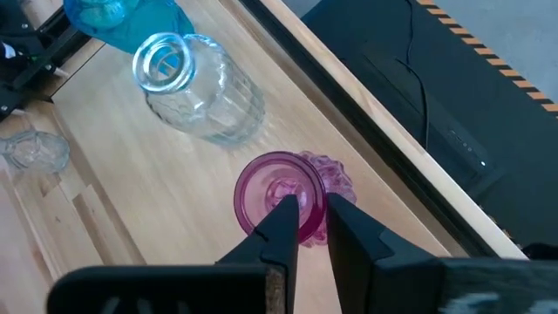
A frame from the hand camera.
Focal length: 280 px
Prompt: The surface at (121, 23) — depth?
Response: Maybe 19.8 cm.

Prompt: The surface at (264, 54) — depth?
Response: Maybe 24.5 cm.

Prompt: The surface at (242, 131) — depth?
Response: Maybe 21.3 cm.

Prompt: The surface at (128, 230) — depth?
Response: Maybe 25.2 cm.

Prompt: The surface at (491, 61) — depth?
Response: Maybe 108.7 cm.

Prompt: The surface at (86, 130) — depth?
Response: Maybe 27.8 cm.

